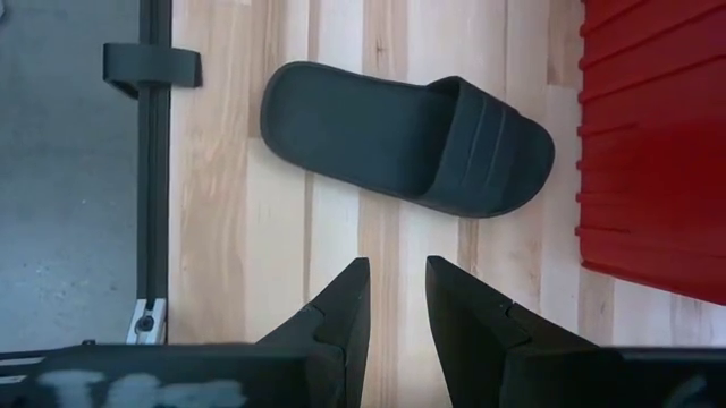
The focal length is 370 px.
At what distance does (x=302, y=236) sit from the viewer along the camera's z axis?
0.957 feet

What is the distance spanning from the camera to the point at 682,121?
0.256 m

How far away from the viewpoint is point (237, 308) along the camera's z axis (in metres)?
0.282

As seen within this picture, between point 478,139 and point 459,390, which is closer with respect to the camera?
point 459,390

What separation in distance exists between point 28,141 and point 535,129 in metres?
1.203

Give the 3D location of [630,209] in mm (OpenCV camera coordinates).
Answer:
(217, 2, 297)

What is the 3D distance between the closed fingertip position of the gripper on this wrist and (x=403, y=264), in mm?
207

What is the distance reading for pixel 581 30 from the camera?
1.140 ft

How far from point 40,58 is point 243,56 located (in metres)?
1.037

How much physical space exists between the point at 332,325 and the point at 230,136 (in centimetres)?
24.4

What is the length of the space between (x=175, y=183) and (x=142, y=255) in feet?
0.189

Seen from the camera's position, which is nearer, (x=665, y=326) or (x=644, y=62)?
(x=644, y=62)

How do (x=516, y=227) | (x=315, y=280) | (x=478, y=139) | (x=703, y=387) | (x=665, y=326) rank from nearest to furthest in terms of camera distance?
(x=703, y=387)
(x=478, y=139)
(x=315, y=280)
(x=516, y=227)
(x=665, y=326)

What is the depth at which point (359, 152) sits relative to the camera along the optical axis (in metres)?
0.272

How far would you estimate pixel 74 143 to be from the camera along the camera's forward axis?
0.968 meters

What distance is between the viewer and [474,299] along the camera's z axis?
0.249 ft

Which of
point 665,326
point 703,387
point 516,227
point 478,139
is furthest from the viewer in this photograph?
point 665,326

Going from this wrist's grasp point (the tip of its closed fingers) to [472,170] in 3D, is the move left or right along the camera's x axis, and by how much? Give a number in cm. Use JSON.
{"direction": "right", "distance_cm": 6.7}

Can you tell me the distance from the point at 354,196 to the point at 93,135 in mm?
1003

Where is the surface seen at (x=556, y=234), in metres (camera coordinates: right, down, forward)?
(0.184, 0.026, 0.349)

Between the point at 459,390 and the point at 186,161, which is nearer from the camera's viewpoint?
the point at 459,390

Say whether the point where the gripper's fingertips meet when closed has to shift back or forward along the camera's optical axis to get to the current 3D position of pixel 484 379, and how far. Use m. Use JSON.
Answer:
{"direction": "back", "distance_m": 0.042}

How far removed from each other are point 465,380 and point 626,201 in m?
0.300

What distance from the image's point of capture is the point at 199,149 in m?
0.271

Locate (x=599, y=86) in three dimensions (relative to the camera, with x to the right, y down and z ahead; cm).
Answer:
(21.3, -10.8, 33.0)

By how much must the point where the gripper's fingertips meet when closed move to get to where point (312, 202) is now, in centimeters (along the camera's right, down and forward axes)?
(-5.1, -2.2, 18.4)

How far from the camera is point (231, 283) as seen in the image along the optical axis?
280 mm
